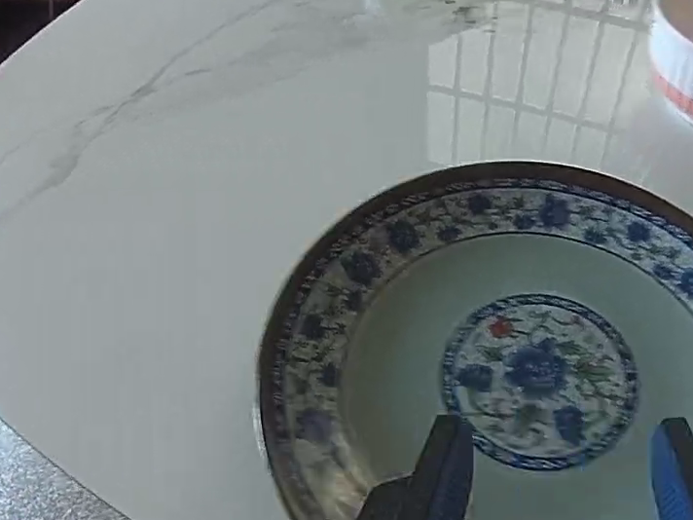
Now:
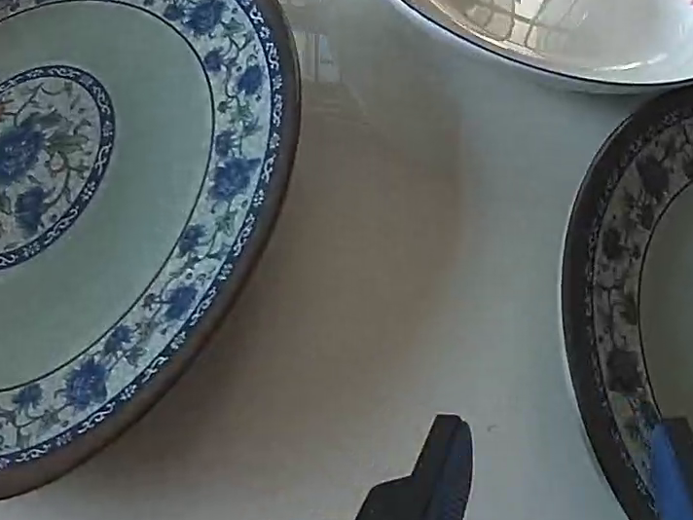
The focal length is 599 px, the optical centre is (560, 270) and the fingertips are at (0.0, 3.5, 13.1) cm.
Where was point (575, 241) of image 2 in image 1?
out of view
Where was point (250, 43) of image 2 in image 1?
out of view
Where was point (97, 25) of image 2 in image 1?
[590, 268]
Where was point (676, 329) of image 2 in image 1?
out of view
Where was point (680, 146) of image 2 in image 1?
out of view
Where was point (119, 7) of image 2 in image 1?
[606, 254]
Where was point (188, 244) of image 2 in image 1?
out of view
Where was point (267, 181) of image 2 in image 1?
out of view
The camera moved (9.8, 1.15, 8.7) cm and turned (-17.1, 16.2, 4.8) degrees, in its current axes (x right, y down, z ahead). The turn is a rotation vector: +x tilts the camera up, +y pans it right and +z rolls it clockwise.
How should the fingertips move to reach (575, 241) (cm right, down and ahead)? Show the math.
In image 1: out of view, so can't triangulate
Depth ~ 16.2 cm
Right of the camera = (x - centre x) * depth / focal length = (575 - 560) * 16.2 / 599 = 0.4 cm
Down from the camera = (y - centre y) * depth / focal length = (241 - 270) * 16.2 / 599 = -0.8 cm
From the fingertips = (right, down, depth) - fingertips = (0.4, -0.8, 16.2) - (0.0, 3.5, 13.1) = (0.4, -4.3, 3.1) cm
Would the fingertips close on that exact spot? no
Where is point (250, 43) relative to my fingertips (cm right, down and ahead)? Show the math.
In image 1: out of view, so can't triangulate
Depth ~ 15.3 cm
Right of the camera ~ -9.3 cm
Down from the camera ~ -6.8 cm
From the fingertips = (right, down, depth) - fingertips = (-9.3, -6.8, 15.3) - (0.0, 3.5, 13.1) = (-9.3, -10.3, 2.2) cm
Would the fingertips close on that exact spot? no
